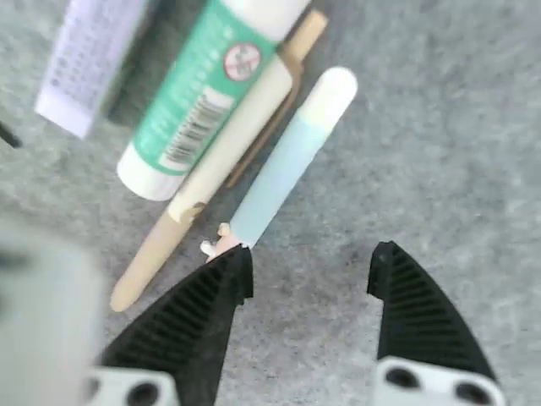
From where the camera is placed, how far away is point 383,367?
0.255 ft

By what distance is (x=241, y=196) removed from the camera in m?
0.130

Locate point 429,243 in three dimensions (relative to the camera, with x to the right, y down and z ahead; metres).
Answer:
(0.057, 0.016, 0.134)

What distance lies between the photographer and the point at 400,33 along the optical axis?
97mm

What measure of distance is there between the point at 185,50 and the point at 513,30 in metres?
0.081

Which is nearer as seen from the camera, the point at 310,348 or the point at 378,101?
the point at 378,101

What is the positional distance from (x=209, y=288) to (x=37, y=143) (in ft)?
0.244

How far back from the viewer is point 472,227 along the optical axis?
12.9cm

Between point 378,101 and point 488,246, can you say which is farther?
point 488,246

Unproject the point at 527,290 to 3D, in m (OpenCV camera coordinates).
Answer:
(0.097, 0.034, 0.142)

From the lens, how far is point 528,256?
0.438 ft

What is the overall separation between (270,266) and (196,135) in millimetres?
66

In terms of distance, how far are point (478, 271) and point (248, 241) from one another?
0.274 ft

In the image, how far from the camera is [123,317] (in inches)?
6.83

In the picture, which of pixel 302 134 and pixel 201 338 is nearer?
pixel 201 338

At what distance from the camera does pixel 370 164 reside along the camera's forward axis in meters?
0.119

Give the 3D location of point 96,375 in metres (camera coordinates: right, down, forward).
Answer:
(-0.033, 0.035, 0.075)

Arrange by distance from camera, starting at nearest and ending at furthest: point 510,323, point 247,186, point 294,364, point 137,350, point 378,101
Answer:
point 137,350 → point 378,101 → point 247,186 → point 510,323 → point 294,364

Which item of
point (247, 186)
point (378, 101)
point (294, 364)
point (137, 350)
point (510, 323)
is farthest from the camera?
point (294, 364)

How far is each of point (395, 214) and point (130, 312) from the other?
4.71 inches

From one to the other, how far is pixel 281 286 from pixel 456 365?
0.265 ft

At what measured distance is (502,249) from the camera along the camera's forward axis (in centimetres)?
13.3

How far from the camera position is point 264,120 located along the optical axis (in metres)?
0.112
